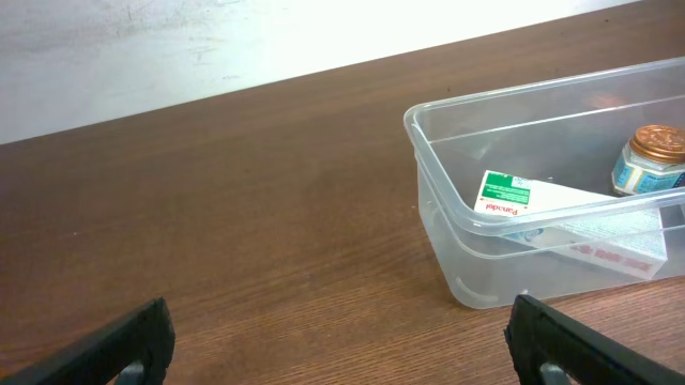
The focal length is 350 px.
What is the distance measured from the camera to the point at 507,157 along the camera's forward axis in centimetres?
29.9

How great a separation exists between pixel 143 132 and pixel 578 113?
1.789 ft

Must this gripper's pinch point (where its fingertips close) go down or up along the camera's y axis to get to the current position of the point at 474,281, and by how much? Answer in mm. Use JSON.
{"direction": "down", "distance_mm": 22}

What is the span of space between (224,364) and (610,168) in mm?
368

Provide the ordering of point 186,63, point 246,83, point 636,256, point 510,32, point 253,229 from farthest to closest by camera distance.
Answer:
point 510,32 > point 246,83 > point 186,63 > point 253,229 > point 636,256

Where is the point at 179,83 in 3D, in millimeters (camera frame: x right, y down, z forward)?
(-264, -176, 555)

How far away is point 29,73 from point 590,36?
33.99 inches

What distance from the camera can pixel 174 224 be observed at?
354mm

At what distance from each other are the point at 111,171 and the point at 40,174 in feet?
0.373

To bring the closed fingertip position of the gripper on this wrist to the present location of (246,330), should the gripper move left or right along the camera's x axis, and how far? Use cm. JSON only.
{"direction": "left", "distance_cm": 7.0}

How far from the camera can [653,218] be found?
0.193 meters

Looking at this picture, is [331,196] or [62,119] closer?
[331,196]

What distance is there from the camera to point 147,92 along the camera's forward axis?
55.1cm

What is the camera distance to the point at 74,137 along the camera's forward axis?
536 mm

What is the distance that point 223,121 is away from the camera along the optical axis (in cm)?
50.9

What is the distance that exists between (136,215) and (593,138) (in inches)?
17.81

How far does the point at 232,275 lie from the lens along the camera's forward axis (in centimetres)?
29.4

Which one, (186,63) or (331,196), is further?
(186,63)

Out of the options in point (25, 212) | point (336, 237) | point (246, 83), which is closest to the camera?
point (336, 237)

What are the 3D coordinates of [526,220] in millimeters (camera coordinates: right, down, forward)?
(91, 14, 173)

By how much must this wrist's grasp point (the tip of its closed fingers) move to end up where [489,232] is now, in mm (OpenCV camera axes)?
(74, -14, 78)

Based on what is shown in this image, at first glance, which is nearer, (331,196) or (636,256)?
(636,256)

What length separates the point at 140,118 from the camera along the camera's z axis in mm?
557

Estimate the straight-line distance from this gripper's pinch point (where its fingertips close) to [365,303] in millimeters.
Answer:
171

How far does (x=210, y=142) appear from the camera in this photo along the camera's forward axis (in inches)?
18.36

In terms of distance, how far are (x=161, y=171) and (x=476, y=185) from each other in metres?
0.368

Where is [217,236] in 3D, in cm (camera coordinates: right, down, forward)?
(-12.0, 4.2, 33.1)
